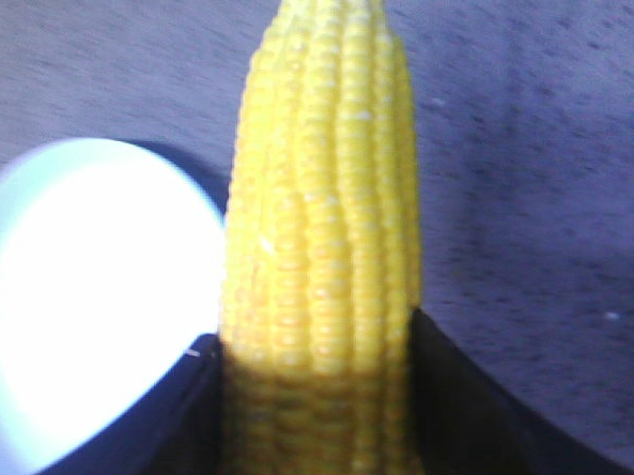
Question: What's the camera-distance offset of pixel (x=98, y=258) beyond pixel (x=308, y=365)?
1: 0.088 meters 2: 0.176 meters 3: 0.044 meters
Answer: 2: 0.176 meters

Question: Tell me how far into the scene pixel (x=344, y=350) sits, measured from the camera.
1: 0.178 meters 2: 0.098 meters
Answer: 2: 0.098 meters

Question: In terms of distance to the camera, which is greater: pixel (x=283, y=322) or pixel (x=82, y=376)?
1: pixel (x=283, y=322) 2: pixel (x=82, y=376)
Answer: 2: pixel (x=82, y=376)

